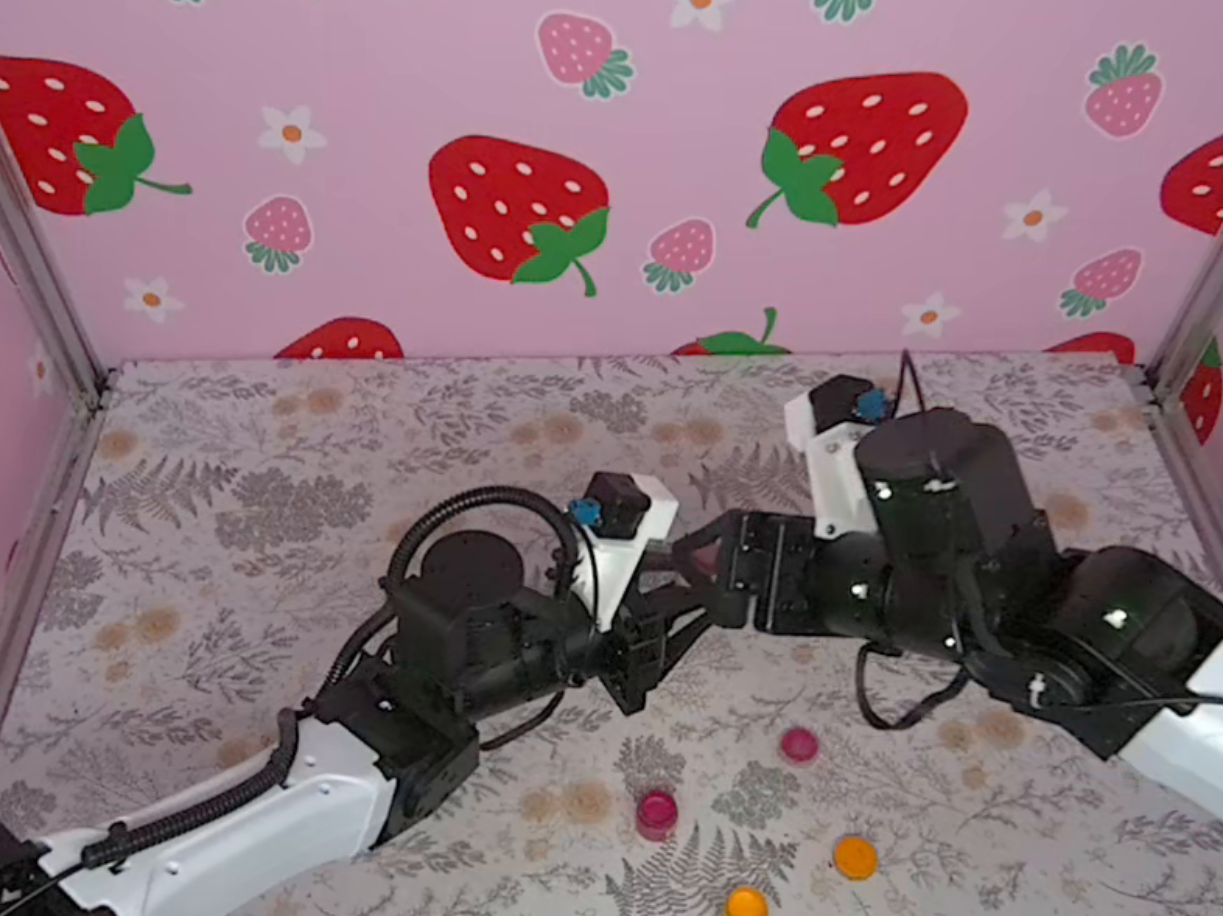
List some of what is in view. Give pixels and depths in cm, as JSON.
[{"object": "orange paint jar", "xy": [749, 909], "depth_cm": 85.8}]
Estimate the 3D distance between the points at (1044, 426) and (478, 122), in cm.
66.4
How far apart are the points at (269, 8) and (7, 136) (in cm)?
29.1
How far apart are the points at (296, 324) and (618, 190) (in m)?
0.377
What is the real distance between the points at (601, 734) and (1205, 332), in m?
0.783
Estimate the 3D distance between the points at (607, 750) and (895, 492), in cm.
50.2
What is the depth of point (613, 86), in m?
1.023
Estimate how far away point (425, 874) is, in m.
0.895
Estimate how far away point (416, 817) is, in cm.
62.6
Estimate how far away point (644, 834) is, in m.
0.909
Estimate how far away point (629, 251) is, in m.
1.158
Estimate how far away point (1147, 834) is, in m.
0.913
